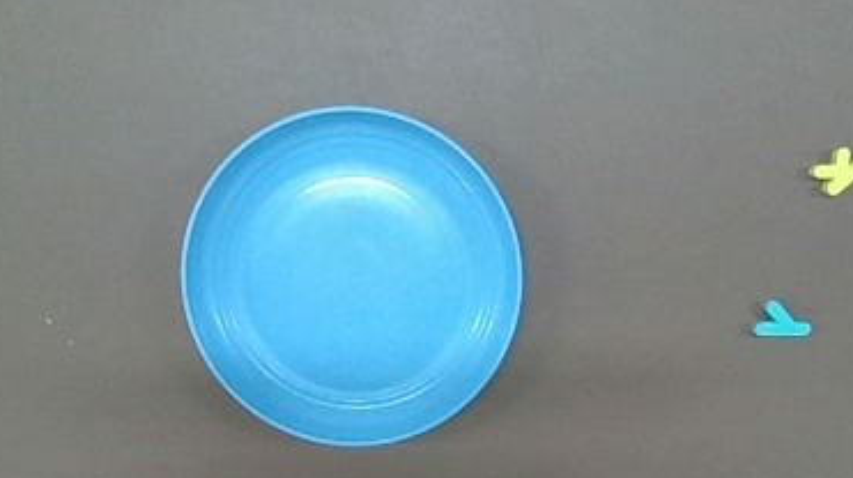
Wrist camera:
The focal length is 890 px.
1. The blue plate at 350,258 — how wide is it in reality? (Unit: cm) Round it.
20
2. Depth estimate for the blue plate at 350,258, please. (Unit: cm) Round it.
53
